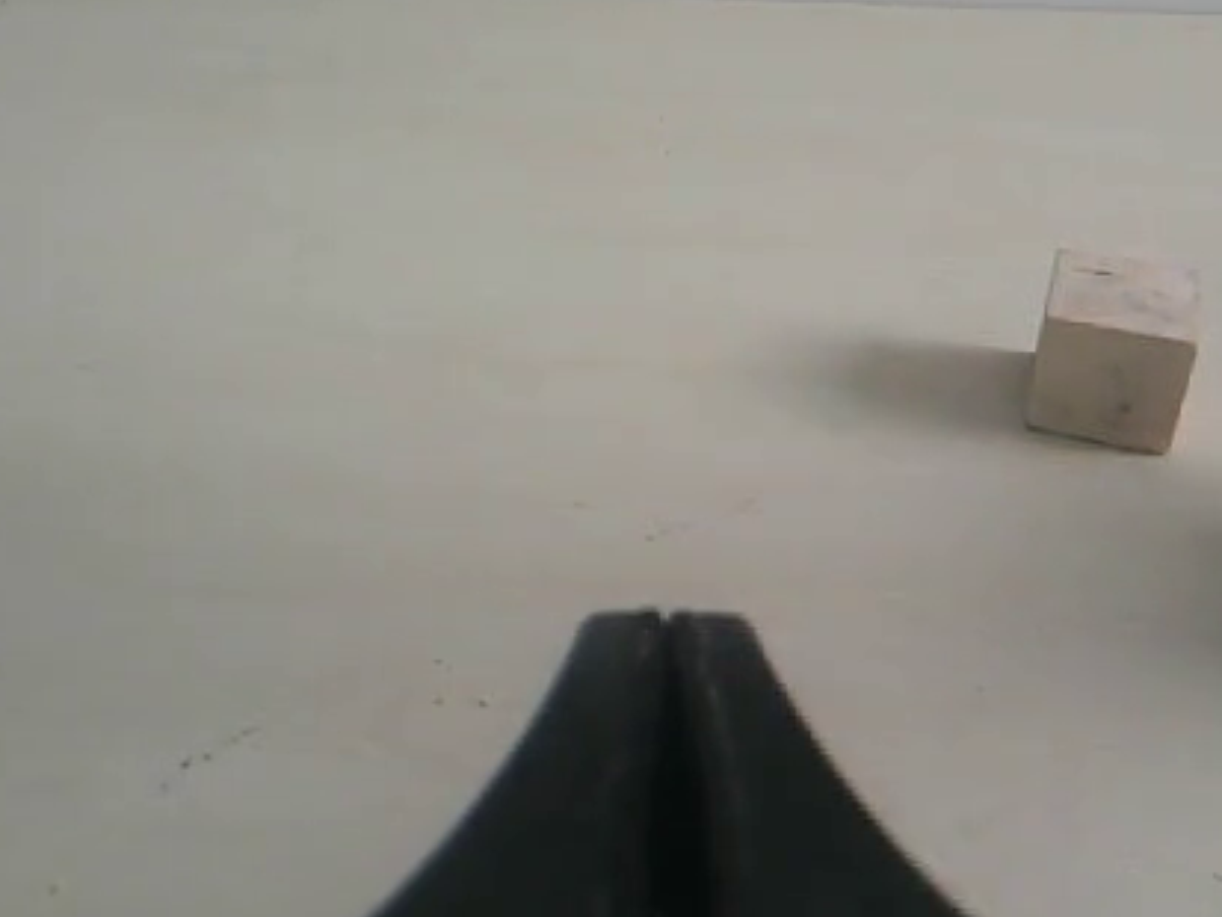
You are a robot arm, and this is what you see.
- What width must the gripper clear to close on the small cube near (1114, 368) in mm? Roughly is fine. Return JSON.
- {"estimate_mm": 40}
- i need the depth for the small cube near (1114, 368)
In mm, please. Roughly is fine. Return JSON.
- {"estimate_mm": 398}
